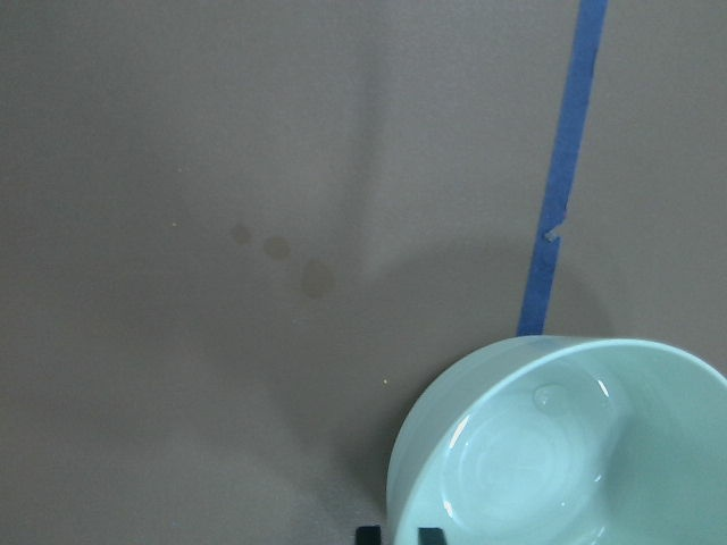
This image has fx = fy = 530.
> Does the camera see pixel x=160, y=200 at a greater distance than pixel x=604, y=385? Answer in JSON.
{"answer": false}
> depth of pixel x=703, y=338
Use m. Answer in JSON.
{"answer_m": 0.201}
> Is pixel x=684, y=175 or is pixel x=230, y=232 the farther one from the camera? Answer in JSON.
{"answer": "pixel x=684, y=175"}
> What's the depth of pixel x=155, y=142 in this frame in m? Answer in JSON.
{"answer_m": 0.150}
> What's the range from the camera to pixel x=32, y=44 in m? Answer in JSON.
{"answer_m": 0.140}
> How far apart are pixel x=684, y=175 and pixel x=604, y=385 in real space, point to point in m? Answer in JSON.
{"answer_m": 0.080}
